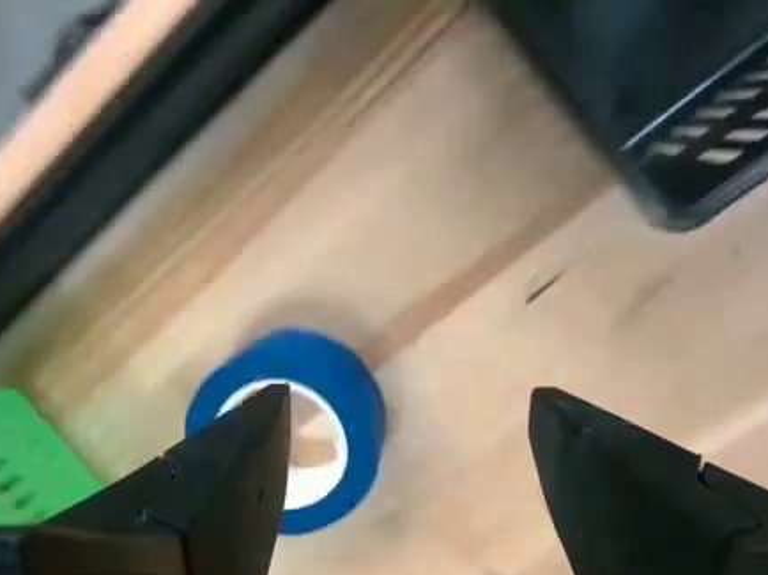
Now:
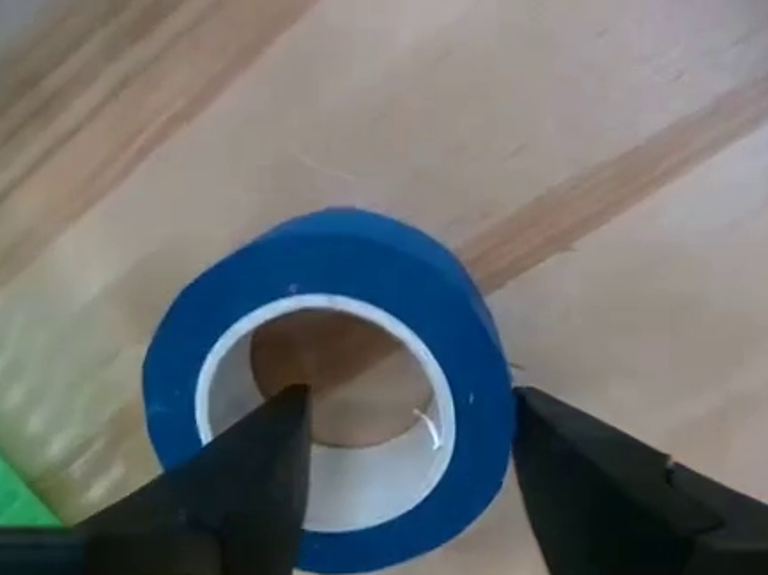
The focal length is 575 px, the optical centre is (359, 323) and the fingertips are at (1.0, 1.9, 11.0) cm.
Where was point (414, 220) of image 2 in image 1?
[331, 332]
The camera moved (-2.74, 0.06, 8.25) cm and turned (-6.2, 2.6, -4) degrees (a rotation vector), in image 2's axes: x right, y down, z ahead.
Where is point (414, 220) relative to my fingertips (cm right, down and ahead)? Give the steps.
In image 1: (331, 332)
Lens distortion: small
Corrected for the turn = (331, 332) rotated by (6.2, -2.6, 4) degrees = (306, 267)
Parallax in x = 306 - 414 = -108 px
Pixels from centre = 306 - 359 = -53 px
Depth = (focal length · move right - pixels from centre · move ahead) / parallax = (575 · (-2.74) - (-53) · 8.25) / (-108) = (-1575.5 - (-437.25)) / (-108) = -1138.25 / (-108) = 10.5 cm
Right of the camera = (x - centre x) · depth / focal length = (414 - 359) · 10.5 / 575 = 1.0 cm
Down from the camera = (y - centre y) · depth / focal length = (220 - 323) · 10.5 / 575 = -1.9 cm
From the fingertips = (right, down, depth) - fingertips = (1.0, -1.9, 10.5) - (1.0, 1.9, 11.0) = (0.0, -3.8, -0.5) cm
Would the fingertips close on that exact spot? no
